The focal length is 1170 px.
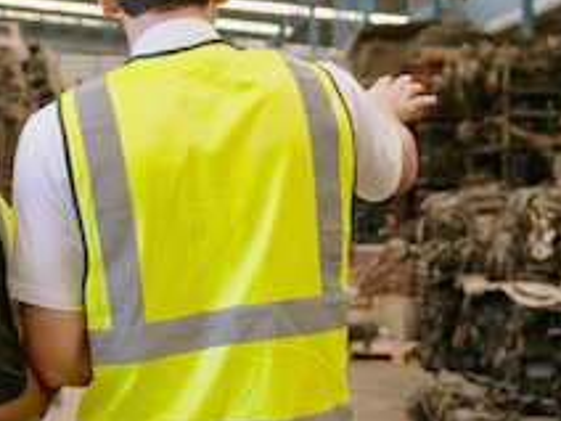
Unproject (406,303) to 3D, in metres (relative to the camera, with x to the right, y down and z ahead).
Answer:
(1.29, 0.96, 12.22)

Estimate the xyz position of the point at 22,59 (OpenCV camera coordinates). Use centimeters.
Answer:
(-242, -141, 1084)

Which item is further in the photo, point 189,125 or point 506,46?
point 506,46

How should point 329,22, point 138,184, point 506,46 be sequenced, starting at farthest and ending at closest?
point 329,22, point 506,46, point 138,184

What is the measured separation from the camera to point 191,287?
1474mm

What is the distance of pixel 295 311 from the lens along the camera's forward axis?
1499 millimetres

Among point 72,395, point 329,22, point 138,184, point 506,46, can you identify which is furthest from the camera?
point 329,22

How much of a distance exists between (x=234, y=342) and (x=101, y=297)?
177 mm

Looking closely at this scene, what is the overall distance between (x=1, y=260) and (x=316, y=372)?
43 cm

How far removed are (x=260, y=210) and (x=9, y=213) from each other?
1.19 feet

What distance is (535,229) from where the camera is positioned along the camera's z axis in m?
6.79

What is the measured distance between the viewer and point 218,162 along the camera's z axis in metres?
1.47

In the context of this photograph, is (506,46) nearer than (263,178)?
No

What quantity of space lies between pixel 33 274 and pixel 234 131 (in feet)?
1.03

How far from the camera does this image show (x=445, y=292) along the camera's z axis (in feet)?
28.7

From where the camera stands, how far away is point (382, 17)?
1130 inches

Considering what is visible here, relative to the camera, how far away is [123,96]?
1.48 metres

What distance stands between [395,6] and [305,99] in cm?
2784

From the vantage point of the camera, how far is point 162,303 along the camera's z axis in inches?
57.7

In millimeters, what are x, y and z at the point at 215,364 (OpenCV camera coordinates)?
(-82, 192, 1459)

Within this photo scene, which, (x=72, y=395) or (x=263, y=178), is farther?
(x=72, y=395)

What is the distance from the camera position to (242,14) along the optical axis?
103ft

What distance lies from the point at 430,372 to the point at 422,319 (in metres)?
0.65
